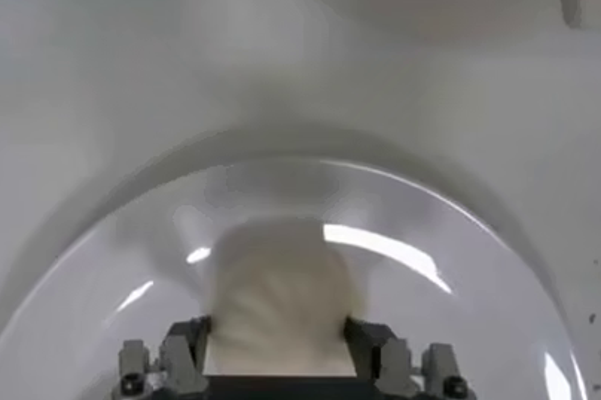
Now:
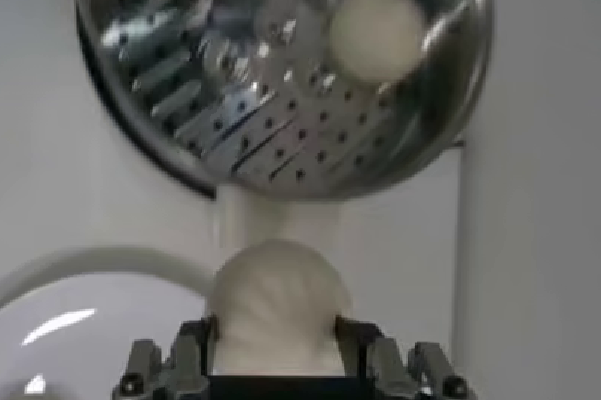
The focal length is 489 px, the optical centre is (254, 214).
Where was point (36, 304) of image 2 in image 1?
[141, 230]
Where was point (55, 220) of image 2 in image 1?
[158, 79]
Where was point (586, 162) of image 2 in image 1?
out of view
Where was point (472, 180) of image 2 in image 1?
out of view
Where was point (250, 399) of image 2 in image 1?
on the gripper
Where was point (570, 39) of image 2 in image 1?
out of view
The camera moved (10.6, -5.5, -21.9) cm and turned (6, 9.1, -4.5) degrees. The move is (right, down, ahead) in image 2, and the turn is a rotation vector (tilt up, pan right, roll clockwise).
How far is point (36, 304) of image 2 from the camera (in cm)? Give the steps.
Same point in image 1: (141, 230)
Lens distortion: small
Corrected for the turn = (141, 230) rotated by (-6, -9.1, 4.5) degrees = (51, 271)
Shift in y = 271 - 304 = -33 px
Pixels from centre = 271 - 214 = 57 px
Depth = (focal length * move down - pixels from centre * move ahead) / shift = (489 * (-5.5) - 57 * (-21.9)) / (-33) = (-2689.5 - (-1248.3)) / (-33) = -1441.2 / (-33) = 43.7 cm
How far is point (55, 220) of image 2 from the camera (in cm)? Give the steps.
Same point in image 1: (158, 79)
Lens distortion: small
Corrected for the turn = (158, 79) rotated by (-6, -9.1, 4.5) degrees = (87, 118)
Shift in y = 118 - 220 = -102 px
Pixels from centre = 118 - 214 = -96 px
Depth = (focal length * move down - pixels from centre * move ahead) / shift = (489 * (-5.5) - (-96) * (-21.9)) / (-102) = (-2689.5 - 2102.4) / (-102) = -4791.9 / (-102) = 47.0 cm
